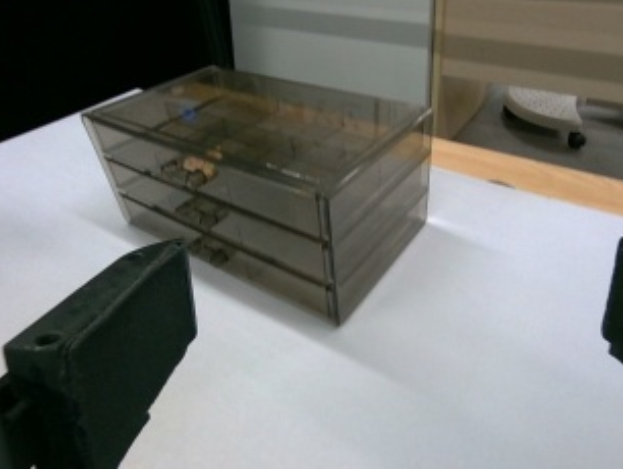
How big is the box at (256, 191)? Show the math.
Real size ≈ 26.3 cm
Edges: (102, 163), (422, 222)
Size in pixels = √((422 − 102)² + (222 − 163)²) = 325 px
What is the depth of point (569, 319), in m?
0.29
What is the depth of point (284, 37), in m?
1.70
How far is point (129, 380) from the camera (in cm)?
7.0
